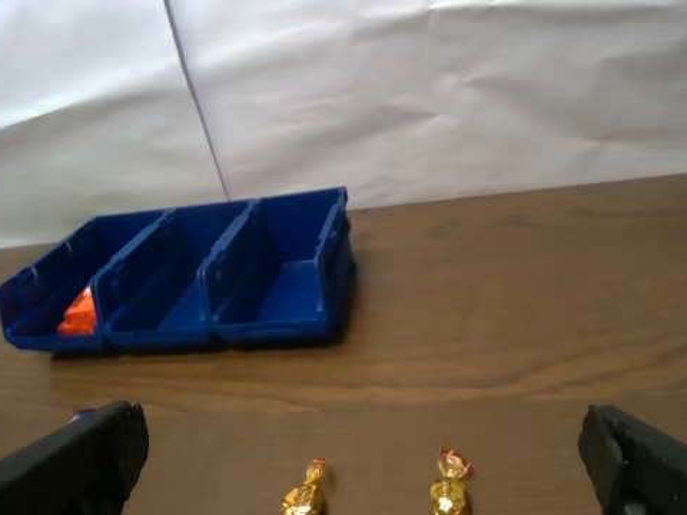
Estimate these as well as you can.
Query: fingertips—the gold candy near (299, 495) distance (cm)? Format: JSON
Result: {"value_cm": 19.5}
